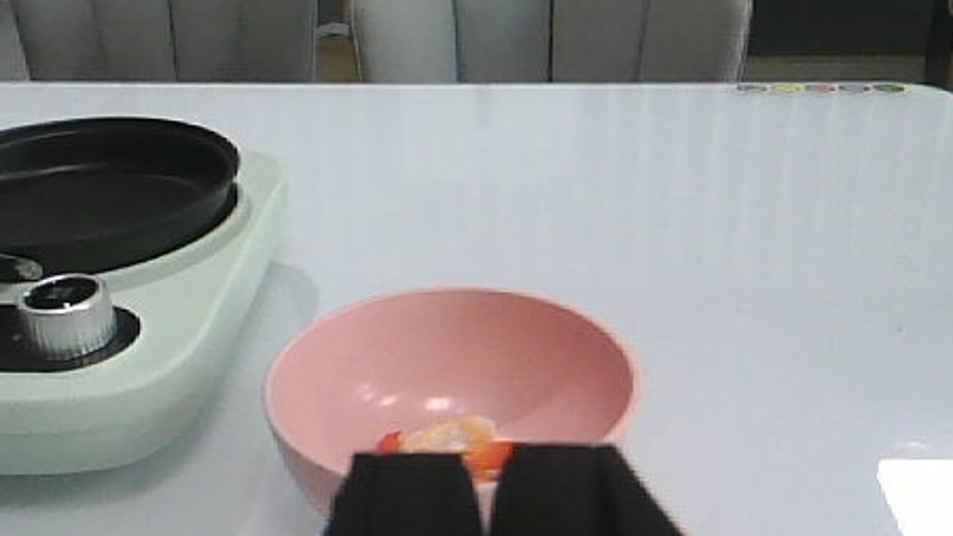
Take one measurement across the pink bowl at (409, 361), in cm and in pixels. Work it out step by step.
Real size ≈ 13.0 cm
Edges: (272, 422), (616, 340)
Apparent size = √((616 - 272)² + (422 - 340)²) = 354 px
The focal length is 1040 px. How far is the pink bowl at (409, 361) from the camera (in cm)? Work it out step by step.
Distance = focal length × real size / apparent size = 1040 × 13.0 / 354 = 38.2 cm
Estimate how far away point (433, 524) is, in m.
0.096
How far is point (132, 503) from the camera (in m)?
0.397
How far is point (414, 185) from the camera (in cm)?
69.2
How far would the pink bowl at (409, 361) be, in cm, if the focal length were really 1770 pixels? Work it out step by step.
Distance = focal length × real size / apparent size = 1770 × 13.0 / 354 = 65.0 cm
